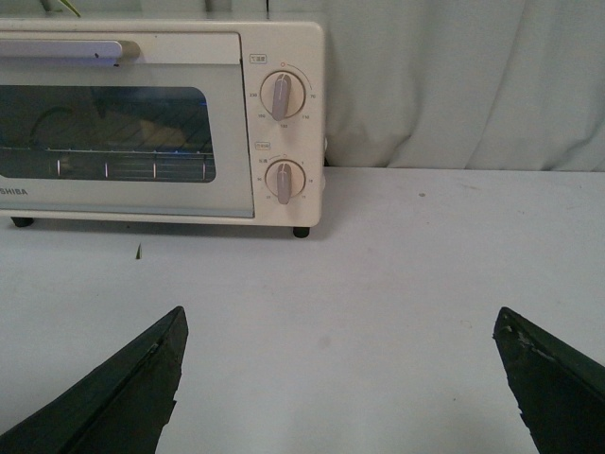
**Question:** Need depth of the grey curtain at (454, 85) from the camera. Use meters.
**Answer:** 0.486 m

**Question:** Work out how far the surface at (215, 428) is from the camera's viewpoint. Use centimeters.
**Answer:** 22.8 cm

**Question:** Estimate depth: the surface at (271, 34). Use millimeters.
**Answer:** 281 mm

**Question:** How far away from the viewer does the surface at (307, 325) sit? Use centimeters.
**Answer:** 30.1 cm

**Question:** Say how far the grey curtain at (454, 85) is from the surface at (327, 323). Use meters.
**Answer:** 0.366 m

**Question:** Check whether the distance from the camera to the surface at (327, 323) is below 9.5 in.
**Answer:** no

